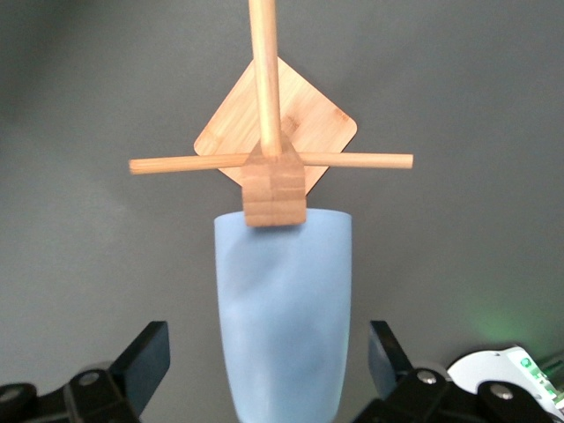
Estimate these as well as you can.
Give me the range from the camera to pixel (405, 183). Roughly is fine.
About 491 mm.
Which object lies further away from the lens, the cup at (282, 308) or pixel (116, 216)?
Pixel (116, 216).
I want to know how far pixel (198, 191) is from the camera. Roughly is fine.
About 479 mm.
how far between the cup at (282, 308) and pixel (116, 216)
Roughly is fine.
About 405 mm.
